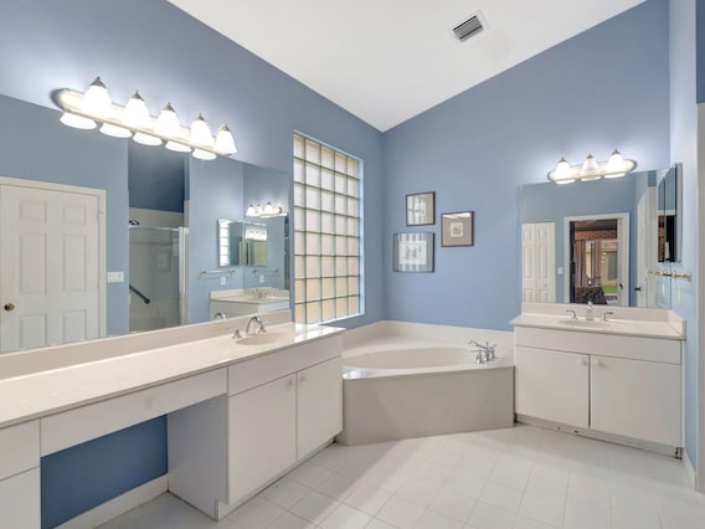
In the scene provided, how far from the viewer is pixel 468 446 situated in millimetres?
2306

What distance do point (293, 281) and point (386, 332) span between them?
55.2 inches

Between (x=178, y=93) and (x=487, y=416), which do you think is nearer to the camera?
(x=178, y=93)

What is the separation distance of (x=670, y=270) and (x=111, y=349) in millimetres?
3211

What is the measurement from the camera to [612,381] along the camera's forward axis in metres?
2.21

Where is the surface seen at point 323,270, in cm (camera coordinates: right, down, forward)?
(-26, 5, 331)

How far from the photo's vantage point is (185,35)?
2.07m

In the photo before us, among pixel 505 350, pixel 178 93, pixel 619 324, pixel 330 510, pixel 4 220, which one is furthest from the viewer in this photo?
pixel 505 350

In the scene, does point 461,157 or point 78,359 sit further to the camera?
point 461,157

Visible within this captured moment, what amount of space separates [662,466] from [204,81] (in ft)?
11.4

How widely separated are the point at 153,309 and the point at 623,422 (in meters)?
2.79

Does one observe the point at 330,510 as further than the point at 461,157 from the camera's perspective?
No

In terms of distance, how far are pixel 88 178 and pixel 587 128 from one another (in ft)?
10.9

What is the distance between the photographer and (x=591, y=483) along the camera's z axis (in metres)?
1.89

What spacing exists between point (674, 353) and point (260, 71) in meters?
3.14

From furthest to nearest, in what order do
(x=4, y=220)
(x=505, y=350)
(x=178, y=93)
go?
(x=505, y=350) > (x=178, y=93) > (x=4, y=220)

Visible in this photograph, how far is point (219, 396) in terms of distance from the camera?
5.47 feet

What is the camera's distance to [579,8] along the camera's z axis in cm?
253

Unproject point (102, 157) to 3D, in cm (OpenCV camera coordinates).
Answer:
(-114, -49, 172)

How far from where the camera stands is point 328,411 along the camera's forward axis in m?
2.22

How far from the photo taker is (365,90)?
3.09 metres

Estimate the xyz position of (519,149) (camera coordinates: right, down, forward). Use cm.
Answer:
(146, -100, 311)

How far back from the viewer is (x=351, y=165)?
3.60 m
